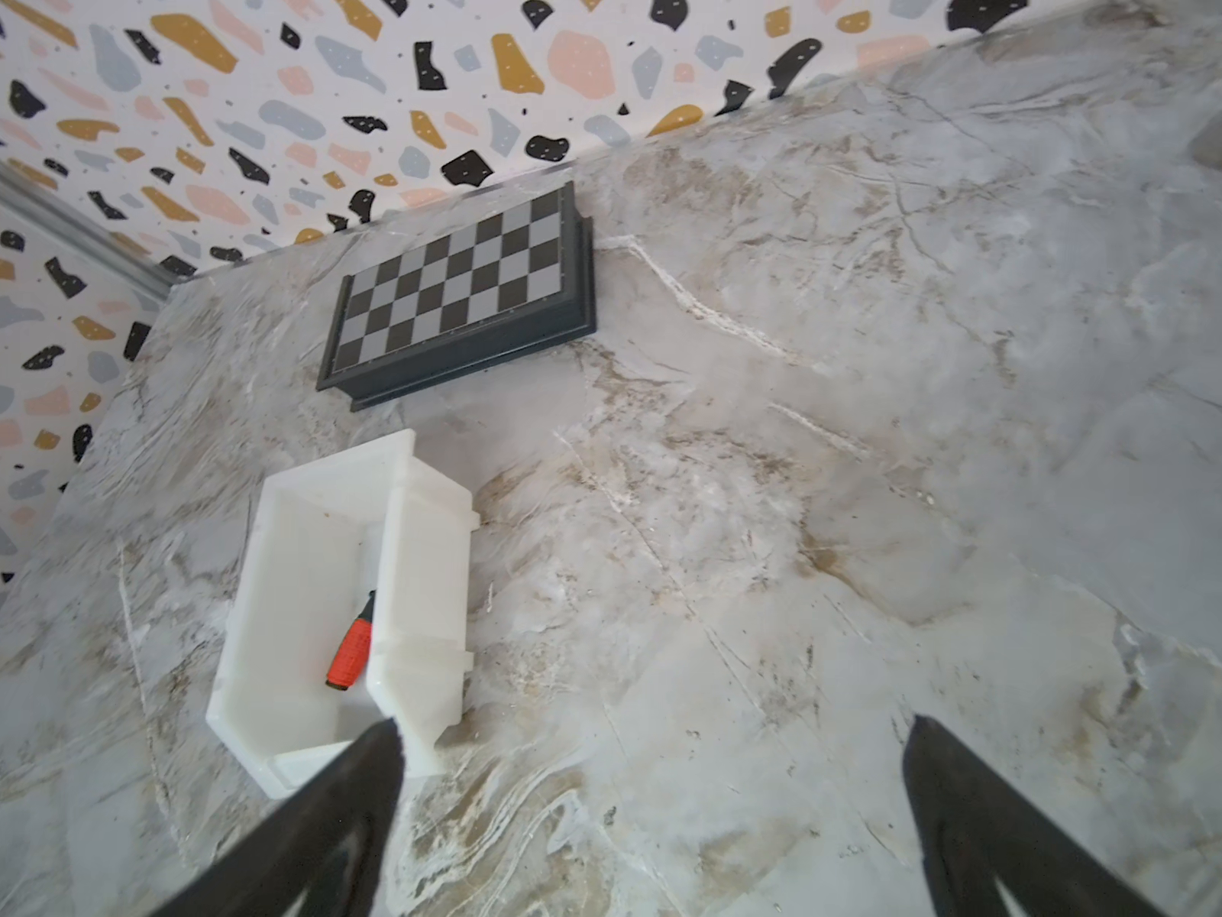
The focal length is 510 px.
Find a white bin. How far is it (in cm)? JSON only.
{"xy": [362, 523], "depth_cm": 39.6}
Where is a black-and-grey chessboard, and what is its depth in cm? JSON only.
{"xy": [479, 297], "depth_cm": 41.2}
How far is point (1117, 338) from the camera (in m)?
0.27
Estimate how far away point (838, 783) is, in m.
0.24
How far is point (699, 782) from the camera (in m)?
0.26
